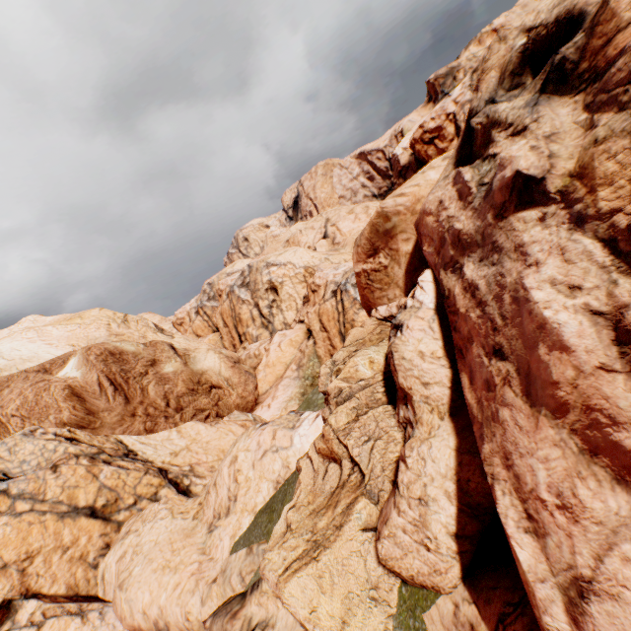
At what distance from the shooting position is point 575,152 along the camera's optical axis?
12.1 ft

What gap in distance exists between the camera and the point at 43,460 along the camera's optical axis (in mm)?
15055

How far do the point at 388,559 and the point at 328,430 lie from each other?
2.91 metres

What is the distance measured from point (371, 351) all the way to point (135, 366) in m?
21.1

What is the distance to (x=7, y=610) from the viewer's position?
10.8 meters

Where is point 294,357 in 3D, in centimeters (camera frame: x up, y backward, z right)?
(-423, -3183, -214)

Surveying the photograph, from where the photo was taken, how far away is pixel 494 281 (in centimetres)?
427

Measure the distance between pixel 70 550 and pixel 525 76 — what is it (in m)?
20.7

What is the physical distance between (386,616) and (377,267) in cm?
742

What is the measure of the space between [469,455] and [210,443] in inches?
807

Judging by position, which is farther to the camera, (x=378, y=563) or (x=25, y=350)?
(x=25, y=350)

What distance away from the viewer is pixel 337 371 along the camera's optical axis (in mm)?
8297

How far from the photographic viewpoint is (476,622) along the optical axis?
4191 mm

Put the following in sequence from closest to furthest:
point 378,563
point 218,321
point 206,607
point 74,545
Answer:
point 378,563
point 206,607
point 74,545
point 218,321

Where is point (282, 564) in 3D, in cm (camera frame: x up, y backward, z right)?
(-579, -734, -77)

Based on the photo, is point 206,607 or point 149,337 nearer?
point 206,607

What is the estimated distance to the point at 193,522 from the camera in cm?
1259

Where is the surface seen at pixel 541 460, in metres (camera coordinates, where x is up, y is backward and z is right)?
(-1.47, -3.19, 2.28)

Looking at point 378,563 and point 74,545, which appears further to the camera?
point 74,545

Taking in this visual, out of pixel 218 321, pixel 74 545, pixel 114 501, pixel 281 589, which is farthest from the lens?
pixel 218 321

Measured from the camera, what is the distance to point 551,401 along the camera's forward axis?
123 inches

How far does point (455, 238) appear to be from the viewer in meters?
5.51

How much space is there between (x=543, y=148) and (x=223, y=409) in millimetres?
26467
